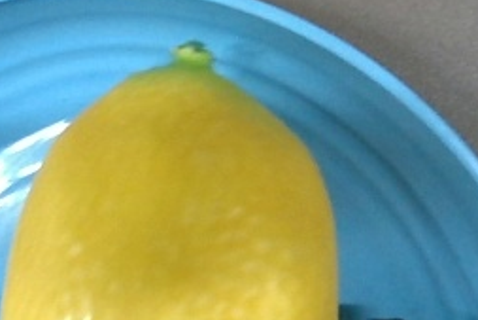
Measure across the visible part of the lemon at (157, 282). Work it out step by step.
True size ≈ 5.7 cm
Endpoints: (4, 282), (339, 282)
Apparent size = 339 - 4 = 335 px
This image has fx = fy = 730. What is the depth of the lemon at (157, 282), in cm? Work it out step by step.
Depth = focal length · true size / apparent size = 730 · 5.7 / 335 = 12.4 cm
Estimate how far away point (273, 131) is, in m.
0.134
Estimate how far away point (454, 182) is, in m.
0.149
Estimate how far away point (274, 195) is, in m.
0.123
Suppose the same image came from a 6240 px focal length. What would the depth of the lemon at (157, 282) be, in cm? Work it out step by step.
Depth = focal length · true size / apparent size = 6240 · 5.7 / 335 = 106.2 cm
